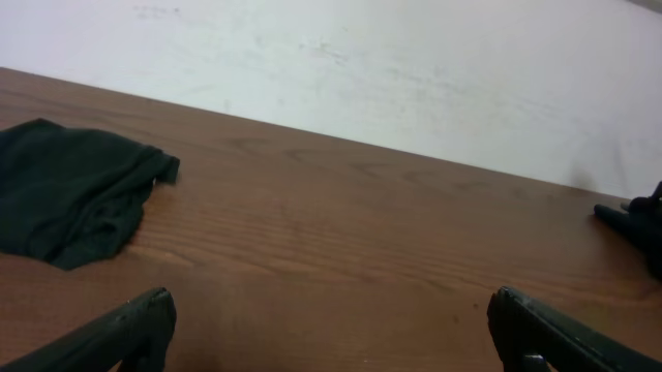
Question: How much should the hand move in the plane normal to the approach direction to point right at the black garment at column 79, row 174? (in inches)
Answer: It's 9.5 in to the left and 2.2 in down in the gripper's frame.

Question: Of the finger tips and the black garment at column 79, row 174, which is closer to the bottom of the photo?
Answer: The finger tips are closer to the bottom edge than the black garment at column 79, row 174.

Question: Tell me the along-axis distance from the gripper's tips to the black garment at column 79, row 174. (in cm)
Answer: Still 21.6 cm.

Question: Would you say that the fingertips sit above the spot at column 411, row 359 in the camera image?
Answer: Yes.

